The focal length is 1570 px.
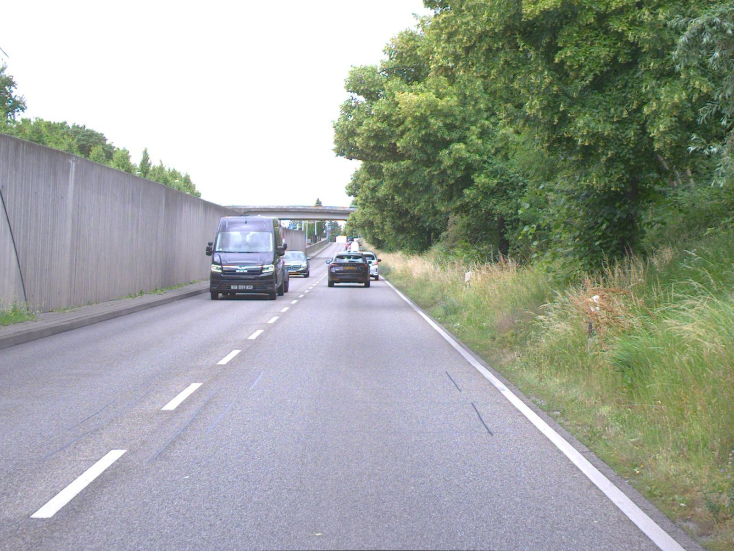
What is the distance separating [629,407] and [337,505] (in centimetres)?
570

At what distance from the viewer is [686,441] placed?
1148 cm

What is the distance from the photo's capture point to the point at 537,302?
90.4ft

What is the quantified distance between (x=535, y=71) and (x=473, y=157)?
17840 mm

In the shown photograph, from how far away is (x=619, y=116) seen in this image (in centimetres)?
2134

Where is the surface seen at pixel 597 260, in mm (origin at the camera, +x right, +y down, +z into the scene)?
(3404, -220, 23254)

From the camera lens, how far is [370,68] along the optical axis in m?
43.8

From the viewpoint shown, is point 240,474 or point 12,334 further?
point 12,334

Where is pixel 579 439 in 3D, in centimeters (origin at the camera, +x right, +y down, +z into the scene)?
(173, 132, 1277)

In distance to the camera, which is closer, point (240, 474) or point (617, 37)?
point (240, 474)

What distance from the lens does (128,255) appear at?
39.6 m

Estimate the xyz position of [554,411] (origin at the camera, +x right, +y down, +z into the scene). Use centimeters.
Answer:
(179, 129, 1502)

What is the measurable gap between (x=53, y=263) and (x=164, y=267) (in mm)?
15521

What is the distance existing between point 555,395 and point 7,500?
8.13m

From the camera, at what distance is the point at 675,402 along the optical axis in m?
13.7

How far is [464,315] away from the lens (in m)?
34.6

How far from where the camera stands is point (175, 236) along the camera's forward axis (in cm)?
4812

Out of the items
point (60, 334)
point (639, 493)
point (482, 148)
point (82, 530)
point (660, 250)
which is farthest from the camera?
point (482, 148)

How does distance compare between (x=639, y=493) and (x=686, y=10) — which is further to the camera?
(x=686, y=10)

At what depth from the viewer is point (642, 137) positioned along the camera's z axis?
21.3 meters

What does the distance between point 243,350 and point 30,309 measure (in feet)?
20.6

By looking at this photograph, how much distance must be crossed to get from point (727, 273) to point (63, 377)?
7.74 metres

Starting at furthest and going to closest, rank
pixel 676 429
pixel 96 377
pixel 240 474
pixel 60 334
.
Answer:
pixel 60 334 > pixel 96 377 > pixel 676 429 > pixel 240 474
